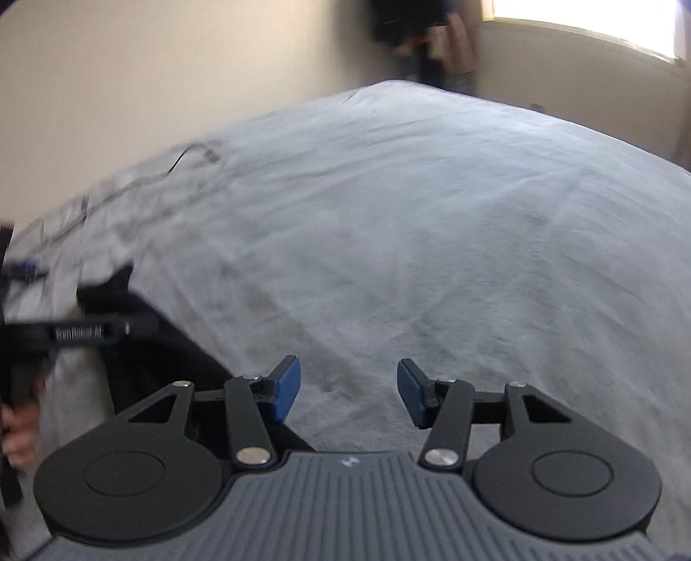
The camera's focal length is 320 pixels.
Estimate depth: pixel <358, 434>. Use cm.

About 17.2 cm

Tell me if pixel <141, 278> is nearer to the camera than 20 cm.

Nope

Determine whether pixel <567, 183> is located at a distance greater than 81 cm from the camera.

Nope

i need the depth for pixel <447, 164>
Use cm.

About 46.6 cm

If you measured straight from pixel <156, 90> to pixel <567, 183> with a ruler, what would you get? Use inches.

About 64.1 in

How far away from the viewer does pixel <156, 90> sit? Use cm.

About 110.1 cm

